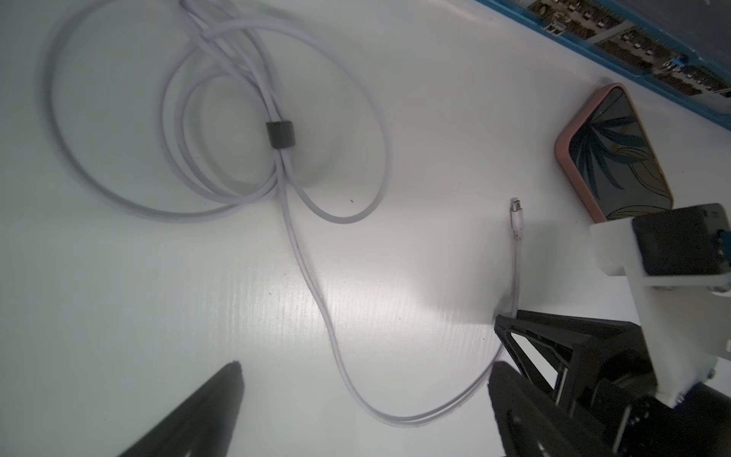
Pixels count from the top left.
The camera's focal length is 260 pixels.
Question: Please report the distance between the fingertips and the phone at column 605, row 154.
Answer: From the fingertips, the distance to the phone at column 605, row 154 comes to 26 centimeters.

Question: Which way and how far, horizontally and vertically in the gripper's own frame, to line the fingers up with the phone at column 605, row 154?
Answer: Aligning the claw with the phone at column 605, row 154 in gripper coordinates takes 21 centimeters to the right and 4 centimeters up.

